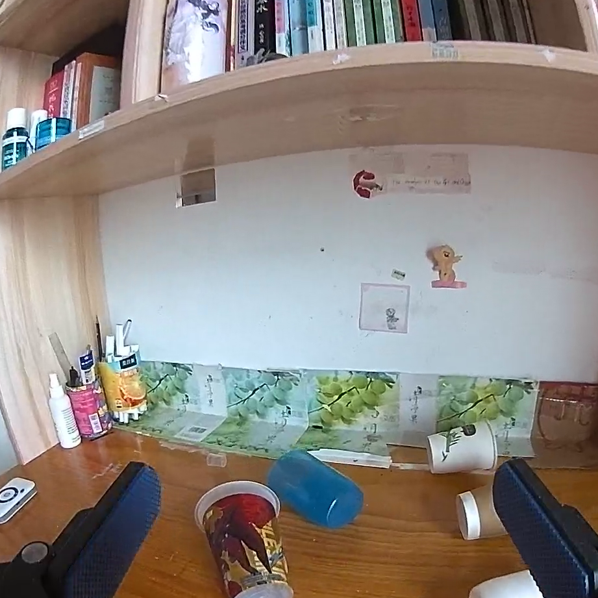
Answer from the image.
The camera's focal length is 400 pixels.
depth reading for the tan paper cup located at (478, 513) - 36.2 centimetres.
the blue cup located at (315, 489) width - 6.7 centimetres.
